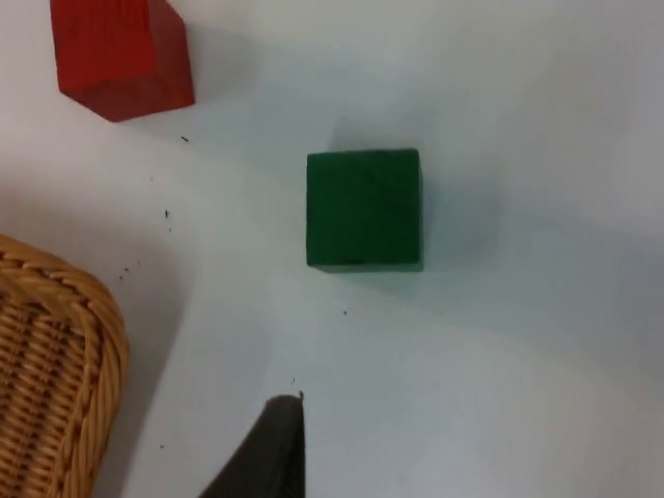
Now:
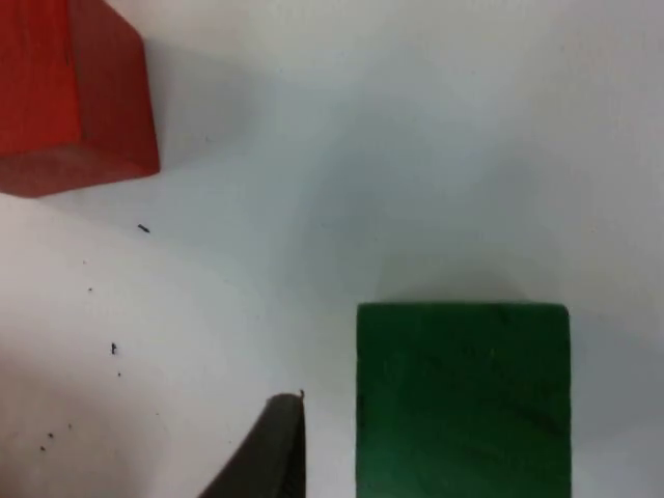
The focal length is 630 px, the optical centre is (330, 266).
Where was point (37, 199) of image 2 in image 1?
[118, 123]
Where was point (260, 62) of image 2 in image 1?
[257, 36]
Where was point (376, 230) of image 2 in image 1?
[328, 136]
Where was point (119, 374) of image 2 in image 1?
[170, 229]
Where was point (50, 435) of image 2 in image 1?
[126, 269]
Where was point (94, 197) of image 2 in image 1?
[154, 122]
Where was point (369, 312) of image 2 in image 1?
[312, 158]
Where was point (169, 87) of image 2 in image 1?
[200, 53]
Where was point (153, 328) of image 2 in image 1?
[190, 201]
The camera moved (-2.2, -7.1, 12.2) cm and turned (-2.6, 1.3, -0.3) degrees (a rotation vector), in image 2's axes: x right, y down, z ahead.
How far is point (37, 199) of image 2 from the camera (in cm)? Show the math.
Match in image 1: (118, 123)
Lens distortion: small
Corrected for the turn = (118, 123) rotated by (2.6, -1.3, 0.3) degrees = (100, 90)
Disparity in y = 90 − 199 = -109 px
Pixels from centre = 90 − 266 = -176 px
Depth = (focal length × move down − pixels from centre × move ahead) / disparity = (630 × (-7.1) − (-176) × 12.2) / (-109) = (-4473 − (-2147.2)) / (-109) = -2325.8 / (-109) = 21.3 cm
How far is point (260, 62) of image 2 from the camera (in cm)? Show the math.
Match in image 1: (257, 36)
Lens distortion: small
Corrected for the turn = (257, 36) rotated by (2.6, -1.3, 0.3) degrees = (242, 2)
Disparity in y = 2 − 62 = -60 px
Pixels from centre = 2 − 266 = -264 px
Depth = (focal length × move down − pixels from centre × move ahead) / disparity = (630 × (-7.1) − (-264) × 12.2) / (-60) = (-4473 − (-3220.8)) / (-60) = -1252.2 / (-60) = 20.9 cm
